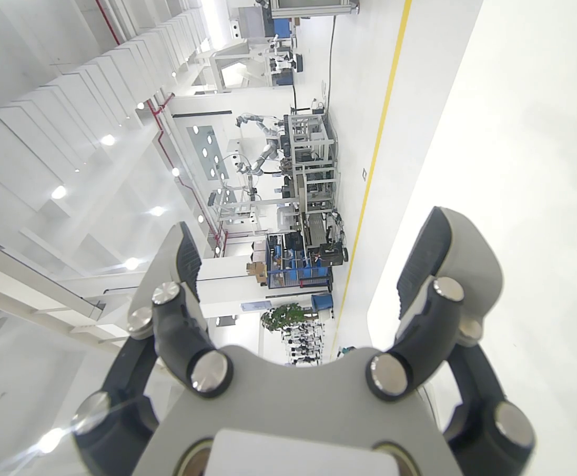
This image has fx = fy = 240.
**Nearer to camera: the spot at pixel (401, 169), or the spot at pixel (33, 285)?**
Looks like the spot at pixel (401, 169).

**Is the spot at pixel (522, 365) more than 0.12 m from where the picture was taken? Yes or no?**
yes

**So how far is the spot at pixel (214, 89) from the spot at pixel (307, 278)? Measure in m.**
The distance is about 5.18 m.

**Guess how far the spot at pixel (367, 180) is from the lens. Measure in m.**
2.63 m or so.

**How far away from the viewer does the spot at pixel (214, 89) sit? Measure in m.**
Depth: 5.45 m.

